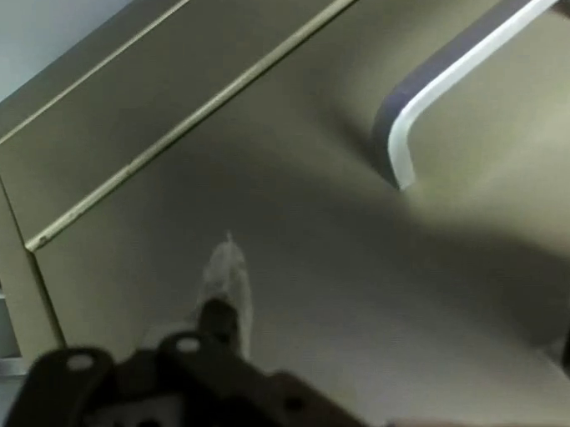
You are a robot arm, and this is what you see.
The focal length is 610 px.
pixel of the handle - (485, 50)
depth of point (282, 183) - 9.1 inches.
